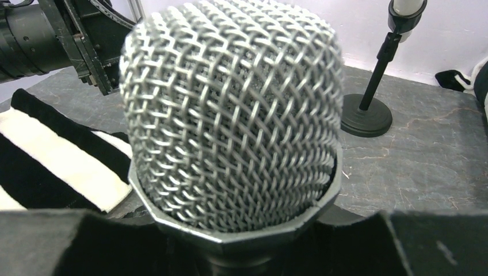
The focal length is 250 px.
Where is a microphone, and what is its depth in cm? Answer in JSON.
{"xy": [231, 64], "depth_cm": 4.7}
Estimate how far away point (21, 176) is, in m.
0.384
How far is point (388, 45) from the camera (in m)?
0.370
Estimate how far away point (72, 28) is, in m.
0.201
